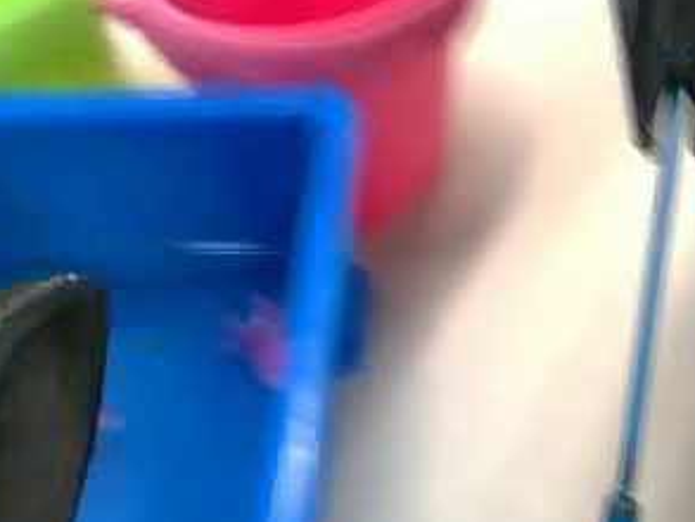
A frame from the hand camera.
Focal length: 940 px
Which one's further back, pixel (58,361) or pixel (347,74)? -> pixel (347,74)
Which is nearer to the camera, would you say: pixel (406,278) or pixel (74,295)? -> pixel (74,295)
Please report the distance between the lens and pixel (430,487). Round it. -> 26 cm
